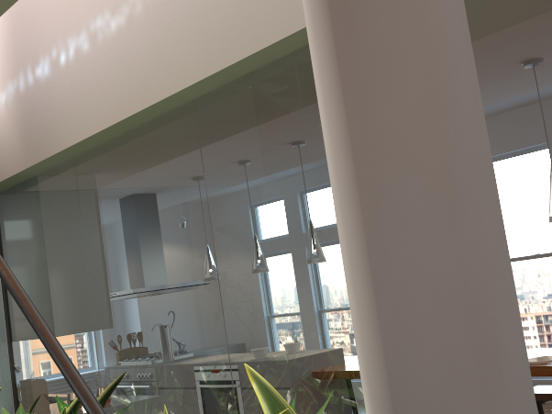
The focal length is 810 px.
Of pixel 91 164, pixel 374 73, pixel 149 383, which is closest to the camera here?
pixel 374 73

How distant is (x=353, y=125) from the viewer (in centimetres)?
157

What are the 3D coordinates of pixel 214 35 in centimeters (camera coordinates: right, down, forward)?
(-25, -69, 325)

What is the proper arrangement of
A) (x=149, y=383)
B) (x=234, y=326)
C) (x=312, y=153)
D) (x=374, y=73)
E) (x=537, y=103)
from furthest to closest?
(x=537, y=103), (x=149, y=383), (x=234, y=326), (x=312, y=153), (x=374, y=73)

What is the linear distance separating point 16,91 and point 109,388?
192 centimetres

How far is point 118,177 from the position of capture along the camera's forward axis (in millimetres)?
4165

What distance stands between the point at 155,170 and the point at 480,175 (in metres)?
2.54

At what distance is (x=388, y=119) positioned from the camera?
5.02 ft

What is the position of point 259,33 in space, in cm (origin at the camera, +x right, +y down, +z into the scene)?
(-6, -65, 304)

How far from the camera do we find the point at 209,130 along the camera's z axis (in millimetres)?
3550

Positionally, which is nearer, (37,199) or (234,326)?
(234,326)

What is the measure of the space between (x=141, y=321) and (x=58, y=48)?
1517mm

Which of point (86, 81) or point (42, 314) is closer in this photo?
point (86, 81)

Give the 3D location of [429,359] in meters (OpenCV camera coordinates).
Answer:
(0.28, 0.28, 1.48)

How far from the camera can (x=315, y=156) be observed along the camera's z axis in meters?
3.05

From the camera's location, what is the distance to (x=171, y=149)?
12.4ft

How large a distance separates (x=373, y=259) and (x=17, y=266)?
408 cm

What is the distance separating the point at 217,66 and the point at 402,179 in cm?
186

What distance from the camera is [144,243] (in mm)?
4003

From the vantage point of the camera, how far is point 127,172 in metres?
4.09

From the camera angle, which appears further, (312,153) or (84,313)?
(84,313)

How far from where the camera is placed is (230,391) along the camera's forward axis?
3521mm

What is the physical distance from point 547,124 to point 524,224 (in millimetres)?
987
